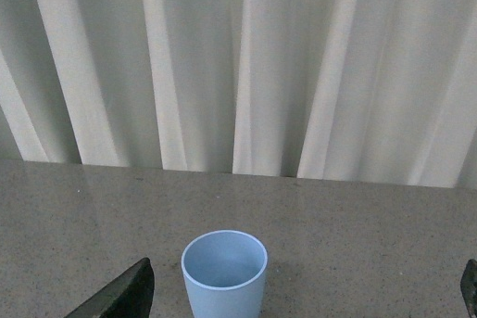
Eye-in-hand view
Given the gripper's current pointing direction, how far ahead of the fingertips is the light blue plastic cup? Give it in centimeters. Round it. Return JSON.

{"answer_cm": 22}

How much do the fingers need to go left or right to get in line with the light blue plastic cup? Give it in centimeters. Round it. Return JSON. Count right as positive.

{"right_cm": -6}

